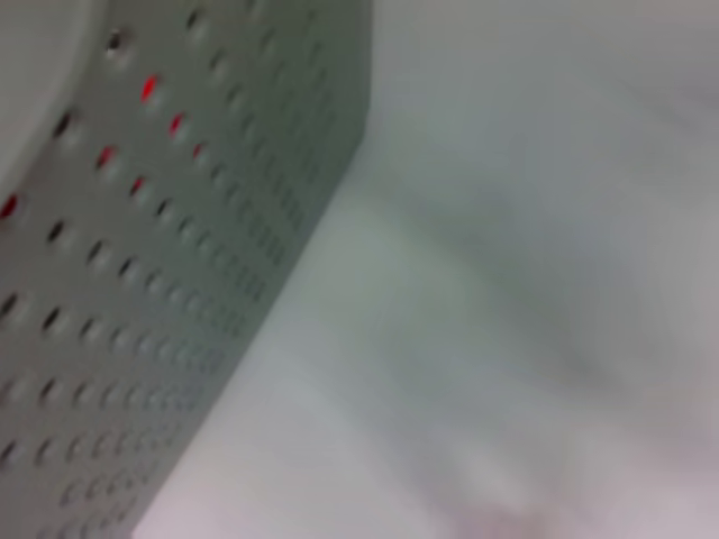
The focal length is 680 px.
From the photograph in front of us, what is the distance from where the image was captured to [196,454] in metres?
0.20

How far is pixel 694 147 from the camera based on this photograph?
207 millimetres

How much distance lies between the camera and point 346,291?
207mm

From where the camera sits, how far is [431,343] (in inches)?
8.01

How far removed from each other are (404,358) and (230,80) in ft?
0.39

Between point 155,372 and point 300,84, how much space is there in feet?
0.21

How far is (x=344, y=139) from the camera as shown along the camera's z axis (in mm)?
186

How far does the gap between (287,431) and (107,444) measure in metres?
0.08

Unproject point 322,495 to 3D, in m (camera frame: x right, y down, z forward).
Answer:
(-0.009, 0.064, 0.199)

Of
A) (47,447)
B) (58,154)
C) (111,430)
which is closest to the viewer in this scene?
(58,154)

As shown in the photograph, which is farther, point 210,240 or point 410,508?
point 410,508

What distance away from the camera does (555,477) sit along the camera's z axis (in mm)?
196

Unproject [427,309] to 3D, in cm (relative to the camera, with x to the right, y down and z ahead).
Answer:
(2.3, 1.1, 20.5)

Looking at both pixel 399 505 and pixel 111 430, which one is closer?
pixel 111 430

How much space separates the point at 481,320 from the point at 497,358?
0.01 metres

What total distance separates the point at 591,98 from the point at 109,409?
16.5 cm

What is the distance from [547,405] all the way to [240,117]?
131mm

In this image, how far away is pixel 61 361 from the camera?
9.8 cm

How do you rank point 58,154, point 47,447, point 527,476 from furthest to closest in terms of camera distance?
point 527,476 → point 47,447 → point 58,154

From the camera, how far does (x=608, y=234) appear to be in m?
0.20

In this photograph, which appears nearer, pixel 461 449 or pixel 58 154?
pixel 58 154

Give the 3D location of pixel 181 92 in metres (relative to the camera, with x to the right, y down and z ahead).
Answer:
(-0.022, -0.024, 0.090)

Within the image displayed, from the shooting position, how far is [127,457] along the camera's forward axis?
147 millimetres
